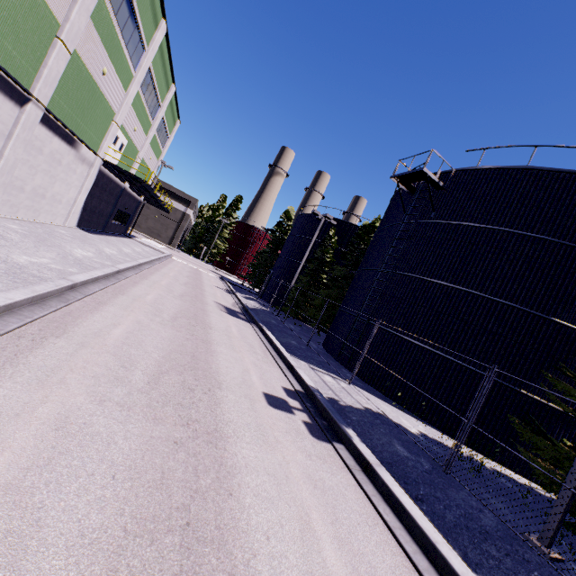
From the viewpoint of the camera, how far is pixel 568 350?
1114 centimetres

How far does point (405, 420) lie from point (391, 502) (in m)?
6.68

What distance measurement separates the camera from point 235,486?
3.93 meters

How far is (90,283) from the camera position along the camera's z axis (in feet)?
31.5

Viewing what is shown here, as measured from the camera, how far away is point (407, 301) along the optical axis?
14.7m

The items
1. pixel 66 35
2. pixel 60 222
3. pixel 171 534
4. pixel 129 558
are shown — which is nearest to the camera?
pixel 129 558

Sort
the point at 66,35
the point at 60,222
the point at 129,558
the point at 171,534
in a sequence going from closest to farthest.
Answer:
the point at 129,558 < the point at 171,534 < the point at 66,35 < the point at 60,222

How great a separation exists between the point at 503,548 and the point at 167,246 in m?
57.2

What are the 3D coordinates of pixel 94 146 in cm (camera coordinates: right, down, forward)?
(-1214, -891, 1811)

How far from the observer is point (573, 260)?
1149cm

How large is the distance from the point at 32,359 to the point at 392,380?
1337 cm

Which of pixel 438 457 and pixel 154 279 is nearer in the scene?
pixel 438 457

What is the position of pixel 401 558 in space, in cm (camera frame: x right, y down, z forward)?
(161, 382, 407)

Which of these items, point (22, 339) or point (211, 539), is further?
point (22, 339)

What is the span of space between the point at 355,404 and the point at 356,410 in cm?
58

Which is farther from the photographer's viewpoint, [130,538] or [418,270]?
[418,270]

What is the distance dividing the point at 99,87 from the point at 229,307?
46.2 feet

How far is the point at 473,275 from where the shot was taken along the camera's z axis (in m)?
13.0

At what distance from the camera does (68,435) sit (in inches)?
137

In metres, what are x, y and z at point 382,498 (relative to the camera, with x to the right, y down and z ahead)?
(1.72, 3.80, 5.20)

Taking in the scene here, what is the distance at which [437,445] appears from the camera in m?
9.82

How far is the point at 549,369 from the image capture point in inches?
442

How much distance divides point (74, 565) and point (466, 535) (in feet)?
22.1
